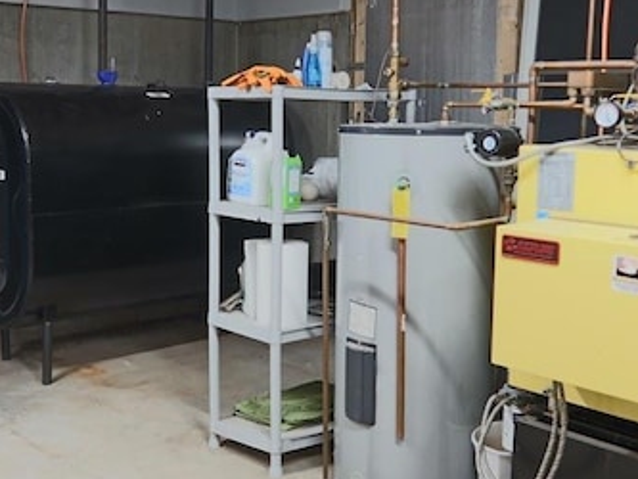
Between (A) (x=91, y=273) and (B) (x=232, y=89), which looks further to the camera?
(A) (x=91, y=273)

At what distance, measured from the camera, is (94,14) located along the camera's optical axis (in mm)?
5051

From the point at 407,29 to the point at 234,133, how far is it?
1070 mm

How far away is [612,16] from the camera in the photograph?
12.7ft

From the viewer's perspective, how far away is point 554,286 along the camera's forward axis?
2.19 m

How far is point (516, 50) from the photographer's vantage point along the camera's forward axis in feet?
14.1

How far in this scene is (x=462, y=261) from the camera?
2.84m

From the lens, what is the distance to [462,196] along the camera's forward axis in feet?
9.18

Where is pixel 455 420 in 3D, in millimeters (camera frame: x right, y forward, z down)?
(435, 2916, 582)

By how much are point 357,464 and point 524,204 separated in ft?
3.49

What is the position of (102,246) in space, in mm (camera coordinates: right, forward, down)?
(-1038, 4230, 32)

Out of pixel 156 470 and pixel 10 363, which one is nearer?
pixel 156 470

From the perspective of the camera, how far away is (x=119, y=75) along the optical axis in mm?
5203

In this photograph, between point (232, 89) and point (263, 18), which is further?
point (263, 18)

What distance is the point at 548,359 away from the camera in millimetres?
2227

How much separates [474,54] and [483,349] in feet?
6.51

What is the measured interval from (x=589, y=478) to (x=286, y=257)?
130 centimetres

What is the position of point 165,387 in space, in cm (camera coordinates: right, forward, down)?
(-73, 420, 70)

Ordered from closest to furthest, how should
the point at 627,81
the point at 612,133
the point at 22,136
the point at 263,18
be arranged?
the point at 612,133
the point at 627,81
the point at 22,136
the point at 263,18

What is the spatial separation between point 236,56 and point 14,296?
2353 mm

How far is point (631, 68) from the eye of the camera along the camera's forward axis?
256 cm

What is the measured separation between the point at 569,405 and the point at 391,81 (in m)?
1.25

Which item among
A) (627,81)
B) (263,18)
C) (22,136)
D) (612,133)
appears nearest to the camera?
(612,133)
